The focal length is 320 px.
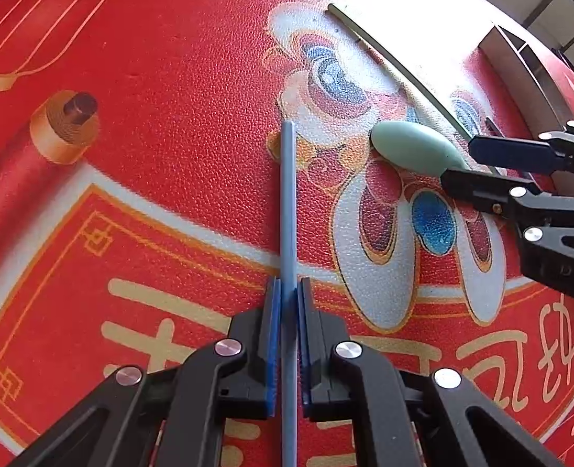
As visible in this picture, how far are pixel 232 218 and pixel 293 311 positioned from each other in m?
0.05

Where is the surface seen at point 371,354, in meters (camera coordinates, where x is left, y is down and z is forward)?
(-0.022, 0.032, 0.079)

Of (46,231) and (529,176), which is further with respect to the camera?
(529,176)

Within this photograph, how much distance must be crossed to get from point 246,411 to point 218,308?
5.8 cm

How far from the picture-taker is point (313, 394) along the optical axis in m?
0.07

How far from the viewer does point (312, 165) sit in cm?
15.8

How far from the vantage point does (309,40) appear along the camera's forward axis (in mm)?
193

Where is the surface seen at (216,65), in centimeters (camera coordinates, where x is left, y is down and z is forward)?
(4.0, -9.4, 16.2)

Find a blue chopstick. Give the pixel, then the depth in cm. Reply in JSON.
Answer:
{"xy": [288, 191], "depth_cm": 14.3}

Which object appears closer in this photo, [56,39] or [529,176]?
[56,39]

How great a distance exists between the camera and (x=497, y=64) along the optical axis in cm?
27.2

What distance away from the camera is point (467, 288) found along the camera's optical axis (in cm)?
16.2

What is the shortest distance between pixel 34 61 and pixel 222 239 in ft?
0.54

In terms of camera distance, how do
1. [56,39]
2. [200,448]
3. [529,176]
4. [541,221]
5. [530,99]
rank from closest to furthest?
1. [200,448]
2. [541,221]
3. [56,39]
4. [529,176]
5. [530,99]

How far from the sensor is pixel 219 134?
0.486 feet

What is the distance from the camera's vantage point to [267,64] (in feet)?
0.57

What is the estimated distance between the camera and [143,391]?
0.07m

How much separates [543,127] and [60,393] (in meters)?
0.41
